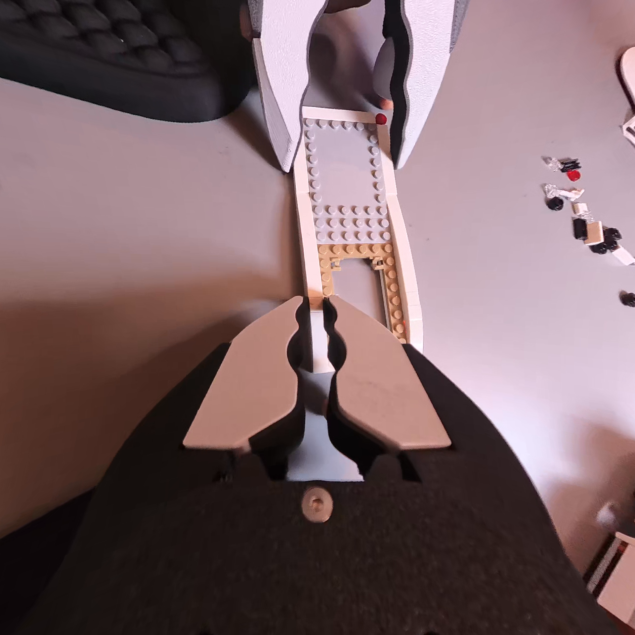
1. Does the gap between the lens and point (194, 24) exceed 6 cm? Answer yes or no.
yes
2. need distance point (194, 24) to point (305, 185)
10.0 cm
3. Which is nearer to us in this shot, point (604, 293) or point (169, 53)?
point (169, 53)
4. how far point (587, 105) from point (118, 252)
37.1 cm
